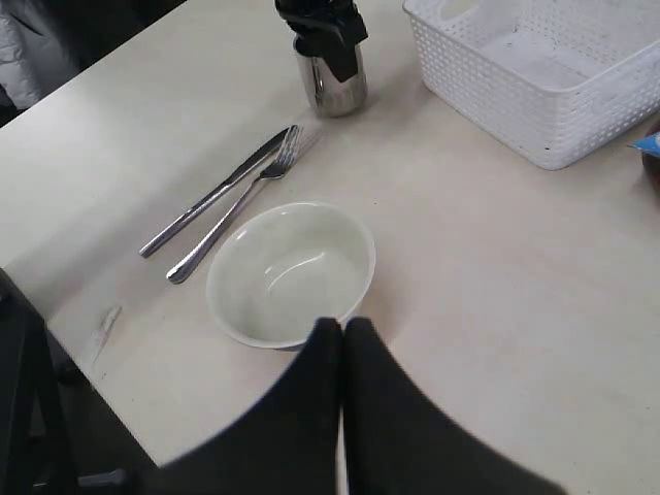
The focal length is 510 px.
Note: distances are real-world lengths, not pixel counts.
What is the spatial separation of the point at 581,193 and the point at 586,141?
44mm

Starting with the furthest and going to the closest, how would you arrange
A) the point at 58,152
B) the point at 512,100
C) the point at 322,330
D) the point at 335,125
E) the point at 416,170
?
1. the point at 58,152
2. the point at 335,125
3. the point at 416,170
4. the point at 512,100
5. the point at 322,330

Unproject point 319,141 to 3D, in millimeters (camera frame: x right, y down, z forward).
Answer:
(-11, -91, 541)

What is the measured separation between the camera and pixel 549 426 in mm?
311

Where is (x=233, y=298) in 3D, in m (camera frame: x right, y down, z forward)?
(-0.075, 0.056, 0.402)

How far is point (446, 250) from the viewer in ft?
1.353

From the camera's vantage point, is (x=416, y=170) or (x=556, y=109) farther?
(x=416, y=170)

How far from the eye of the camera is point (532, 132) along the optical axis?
0.418 m

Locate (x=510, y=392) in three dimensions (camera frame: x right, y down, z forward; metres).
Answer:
(0.117, 0.106, 0.329)

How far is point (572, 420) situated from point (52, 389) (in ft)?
1.390

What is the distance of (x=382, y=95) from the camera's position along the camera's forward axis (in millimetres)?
565

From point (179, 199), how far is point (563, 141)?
37.1 centimetres

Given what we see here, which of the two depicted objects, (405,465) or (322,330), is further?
(322,330)

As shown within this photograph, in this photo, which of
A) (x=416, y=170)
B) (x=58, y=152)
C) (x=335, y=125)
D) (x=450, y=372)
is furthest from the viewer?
(x=58, y=152)

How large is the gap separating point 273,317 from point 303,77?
262 mm

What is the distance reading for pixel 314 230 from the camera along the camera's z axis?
41.8cm

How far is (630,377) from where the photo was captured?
31.7 cm

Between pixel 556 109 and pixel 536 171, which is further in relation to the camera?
pixel 536 171

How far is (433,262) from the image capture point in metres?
0.407

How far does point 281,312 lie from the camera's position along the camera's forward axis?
405mm

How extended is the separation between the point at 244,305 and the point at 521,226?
230mm

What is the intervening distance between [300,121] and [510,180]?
0.802 feet

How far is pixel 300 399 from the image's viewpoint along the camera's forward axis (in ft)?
0.260
